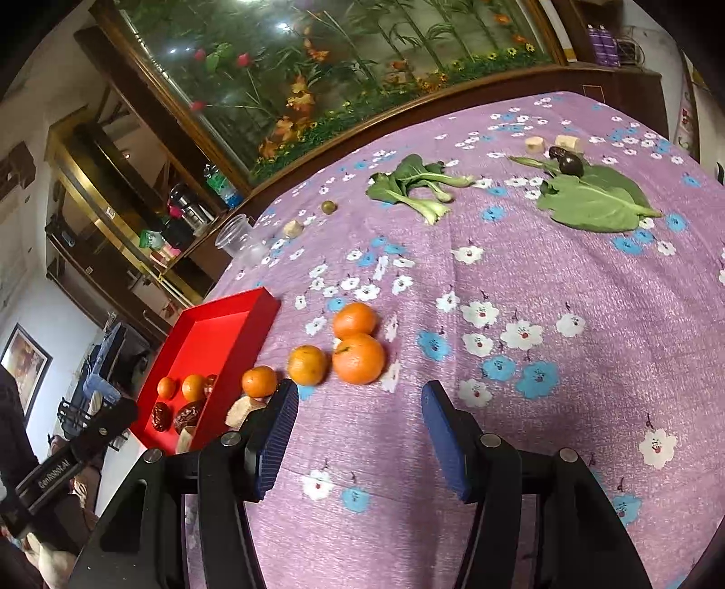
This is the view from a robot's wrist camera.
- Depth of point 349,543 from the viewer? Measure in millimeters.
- About 123 millimeters
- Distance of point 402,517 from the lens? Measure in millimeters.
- About 122 millimeters
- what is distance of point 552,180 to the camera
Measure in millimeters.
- About 199 millimeters
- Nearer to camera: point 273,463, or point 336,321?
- Point 273,463
